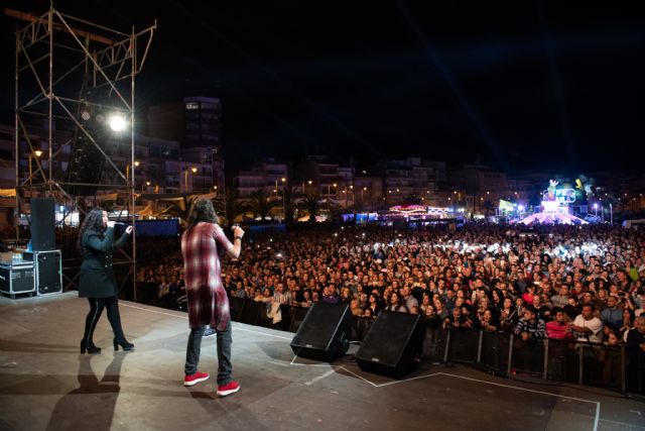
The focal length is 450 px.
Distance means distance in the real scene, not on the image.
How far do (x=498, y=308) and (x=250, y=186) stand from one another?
56525 mm

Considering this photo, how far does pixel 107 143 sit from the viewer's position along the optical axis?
9328 mm

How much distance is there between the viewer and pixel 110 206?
35.9 m

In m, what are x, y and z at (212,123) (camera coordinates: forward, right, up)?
(61.66, -15.16, 12.60)

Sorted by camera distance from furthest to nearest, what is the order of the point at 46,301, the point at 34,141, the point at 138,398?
the point at 34,141
the point at 46,301
the point at 138,398

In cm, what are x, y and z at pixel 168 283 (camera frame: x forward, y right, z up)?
(1045, -358, -157)

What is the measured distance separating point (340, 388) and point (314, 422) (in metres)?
0.68

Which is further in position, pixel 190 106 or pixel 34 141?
pixel 190 106

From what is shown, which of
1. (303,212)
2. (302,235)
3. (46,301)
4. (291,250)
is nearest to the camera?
(46,301)

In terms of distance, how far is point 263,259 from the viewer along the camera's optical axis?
13.6 metres

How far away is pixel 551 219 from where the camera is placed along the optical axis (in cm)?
3344

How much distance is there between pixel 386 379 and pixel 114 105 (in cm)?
819

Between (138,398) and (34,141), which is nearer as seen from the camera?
(138,398)

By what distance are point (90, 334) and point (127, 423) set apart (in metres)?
1.74

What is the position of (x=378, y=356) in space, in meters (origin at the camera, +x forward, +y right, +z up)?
(4.16, 0.52, -1.31)

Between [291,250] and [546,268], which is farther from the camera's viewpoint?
[291,250]

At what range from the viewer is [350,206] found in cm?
7175

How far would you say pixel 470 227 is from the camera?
28578 mm

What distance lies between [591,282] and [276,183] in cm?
5187

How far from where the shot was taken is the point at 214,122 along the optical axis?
6184cm

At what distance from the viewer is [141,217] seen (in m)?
31.8

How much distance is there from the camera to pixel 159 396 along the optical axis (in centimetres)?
362

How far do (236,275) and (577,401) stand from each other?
8259mm
